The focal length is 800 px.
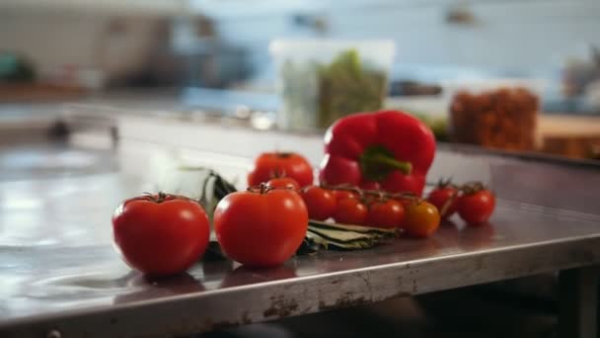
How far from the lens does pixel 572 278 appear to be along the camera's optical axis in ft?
3.46

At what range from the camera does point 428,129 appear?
1.12 metres

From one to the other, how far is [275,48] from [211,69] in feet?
8.16

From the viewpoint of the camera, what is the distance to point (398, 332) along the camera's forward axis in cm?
135

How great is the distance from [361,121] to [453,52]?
2.22 meters

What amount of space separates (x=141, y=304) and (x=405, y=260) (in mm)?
301

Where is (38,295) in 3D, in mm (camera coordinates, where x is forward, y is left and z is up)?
(731, 238, -114)

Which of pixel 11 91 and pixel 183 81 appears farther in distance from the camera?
pixel 183 81

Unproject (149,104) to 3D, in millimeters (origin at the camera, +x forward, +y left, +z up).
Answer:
(2922, 547, 235)

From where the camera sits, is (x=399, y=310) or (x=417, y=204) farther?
(x=399, y=310)

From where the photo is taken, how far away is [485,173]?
1304 millimetres

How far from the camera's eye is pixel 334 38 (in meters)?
3.69

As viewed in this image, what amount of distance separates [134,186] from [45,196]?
17cm

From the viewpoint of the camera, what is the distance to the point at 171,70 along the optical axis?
4.45 m

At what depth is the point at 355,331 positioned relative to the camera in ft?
4.67

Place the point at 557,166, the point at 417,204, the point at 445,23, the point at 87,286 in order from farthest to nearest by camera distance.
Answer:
the point at 445,23 → the point at 557,166 → the point at 417,204 → the point at 87,286

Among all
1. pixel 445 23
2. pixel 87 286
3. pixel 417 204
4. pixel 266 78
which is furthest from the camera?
pixel 266 78

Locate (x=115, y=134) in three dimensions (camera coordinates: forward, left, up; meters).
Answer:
(2.26, 0.52, 0.10)

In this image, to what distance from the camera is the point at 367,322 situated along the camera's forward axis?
1405 mm

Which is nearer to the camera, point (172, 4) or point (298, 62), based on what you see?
point (298, 62)

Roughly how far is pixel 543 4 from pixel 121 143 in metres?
1.60

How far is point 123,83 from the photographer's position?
4.44 metres

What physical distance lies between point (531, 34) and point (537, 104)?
1.56 metres
